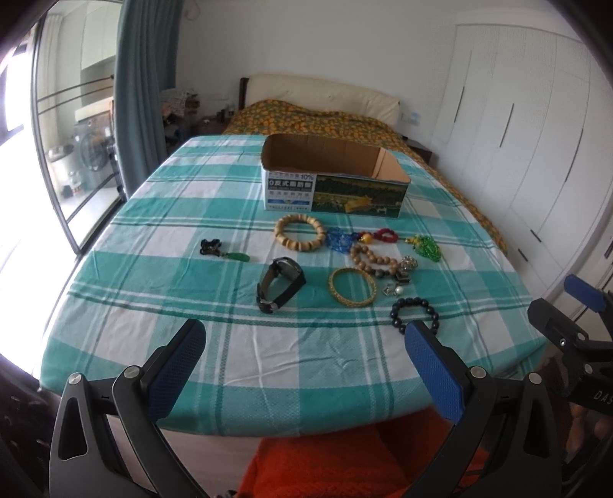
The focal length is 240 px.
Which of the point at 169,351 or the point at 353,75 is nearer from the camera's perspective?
the point at 169,351

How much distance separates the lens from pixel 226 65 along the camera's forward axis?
1.816 meters

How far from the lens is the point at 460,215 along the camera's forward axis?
530 mm

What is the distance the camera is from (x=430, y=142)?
2.570 meters

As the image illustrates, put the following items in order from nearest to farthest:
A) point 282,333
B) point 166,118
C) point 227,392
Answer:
point 227,392 → point 282,333 → point 166,118

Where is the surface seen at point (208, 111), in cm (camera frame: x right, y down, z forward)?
(-106.9, -159.3, 214.8)

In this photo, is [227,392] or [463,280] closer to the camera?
[227,392]

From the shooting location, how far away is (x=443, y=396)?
0.065m

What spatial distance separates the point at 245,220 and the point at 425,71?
302.3 cm

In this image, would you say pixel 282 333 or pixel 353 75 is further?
pixel 353 75

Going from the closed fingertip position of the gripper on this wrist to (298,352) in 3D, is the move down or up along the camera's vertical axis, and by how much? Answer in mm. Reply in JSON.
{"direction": "down", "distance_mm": 71}

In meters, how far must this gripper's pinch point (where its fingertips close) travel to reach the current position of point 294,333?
0.136

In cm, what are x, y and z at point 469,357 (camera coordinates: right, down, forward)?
(22.4, 14.1, 24.0)

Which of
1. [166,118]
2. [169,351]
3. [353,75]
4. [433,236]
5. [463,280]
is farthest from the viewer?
[353,75]

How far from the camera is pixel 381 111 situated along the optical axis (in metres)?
2.158

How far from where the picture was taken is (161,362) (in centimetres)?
6.9

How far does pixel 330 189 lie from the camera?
407 mm

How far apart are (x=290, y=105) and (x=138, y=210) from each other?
2.095m

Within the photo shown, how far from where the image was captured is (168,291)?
26.8cm

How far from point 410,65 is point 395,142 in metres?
1.123

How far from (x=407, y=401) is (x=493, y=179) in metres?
2.362

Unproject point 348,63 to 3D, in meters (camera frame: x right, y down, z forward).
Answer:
(0.480, -2.042, 1.909)

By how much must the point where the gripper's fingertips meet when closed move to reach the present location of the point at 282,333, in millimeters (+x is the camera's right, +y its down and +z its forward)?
(-24, 55, 122)

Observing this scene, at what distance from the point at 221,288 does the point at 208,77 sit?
2.678m

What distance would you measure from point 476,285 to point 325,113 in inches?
87.99

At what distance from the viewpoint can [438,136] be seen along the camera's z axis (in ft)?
7.796

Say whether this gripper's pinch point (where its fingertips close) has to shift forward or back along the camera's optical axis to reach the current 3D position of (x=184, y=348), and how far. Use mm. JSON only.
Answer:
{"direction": "back", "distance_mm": 45}
